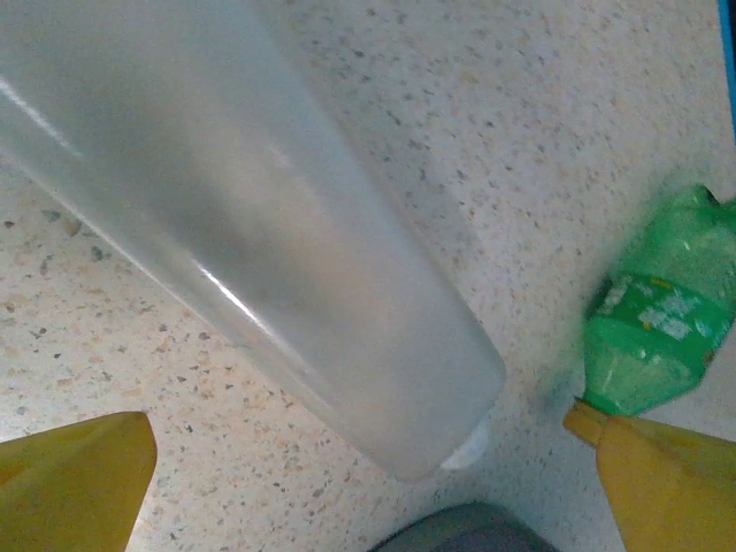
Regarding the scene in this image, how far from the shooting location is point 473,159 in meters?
0.191

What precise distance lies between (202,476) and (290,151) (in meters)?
0.128

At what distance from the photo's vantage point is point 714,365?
0.408 metres

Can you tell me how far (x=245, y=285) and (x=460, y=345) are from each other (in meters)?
0.070

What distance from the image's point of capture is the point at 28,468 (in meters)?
0.068

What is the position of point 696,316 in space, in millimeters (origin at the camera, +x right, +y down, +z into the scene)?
(167, 21, 225)

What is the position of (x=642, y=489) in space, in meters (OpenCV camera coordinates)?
(0.049, 0.038, 0.079)

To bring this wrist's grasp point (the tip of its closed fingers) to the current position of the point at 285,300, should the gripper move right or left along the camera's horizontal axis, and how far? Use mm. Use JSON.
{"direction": "left", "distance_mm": 20}

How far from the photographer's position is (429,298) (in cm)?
12.6

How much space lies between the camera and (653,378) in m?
0.233

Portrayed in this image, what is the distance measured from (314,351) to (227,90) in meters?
0.061

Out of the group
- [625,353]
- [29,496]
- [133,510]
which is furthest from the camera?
[625,353]

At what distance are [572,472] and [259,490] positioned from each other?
0.777 ft

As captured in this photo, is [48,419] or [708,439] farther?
[48,419]

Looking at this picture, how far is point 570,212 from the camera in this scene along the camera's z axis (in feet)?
0.774

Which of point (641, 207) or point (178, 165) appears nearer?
point (178, 165)

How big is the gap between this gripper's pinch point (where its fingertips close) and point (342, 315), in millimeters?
31

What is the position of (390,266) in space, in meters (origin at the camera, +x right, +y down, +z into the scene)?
(0.006, -0.002, 0.115)

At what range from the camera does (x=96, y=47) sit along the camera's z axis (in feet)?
0.231

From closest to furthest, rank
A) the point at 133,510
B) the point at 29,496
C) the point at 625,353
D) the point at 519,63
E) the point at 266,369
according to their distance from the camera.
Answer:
the point at 29,496 < the point at 133,510 < the point at 266,369 < the point at 519,63 < the point at 625,353

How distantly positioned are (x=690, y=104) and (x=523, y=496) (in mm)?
266

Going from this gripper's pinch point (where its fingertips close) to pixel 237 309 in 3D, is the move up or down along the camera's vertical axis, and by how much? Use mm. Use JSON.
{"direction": "up", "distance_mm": 27}

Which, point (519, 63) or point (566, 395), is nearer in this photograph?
point (519, 63)

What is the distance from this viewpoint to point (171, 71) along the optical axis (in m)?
0.077

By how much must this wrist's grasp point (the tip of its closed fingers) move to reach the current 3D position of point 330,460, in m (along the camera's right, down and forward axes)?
(-0.017, 0.045, 0.099)

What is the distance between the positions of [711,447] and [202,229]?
0.323 ft

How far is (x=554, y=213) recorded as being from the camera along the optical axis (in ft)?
0.752
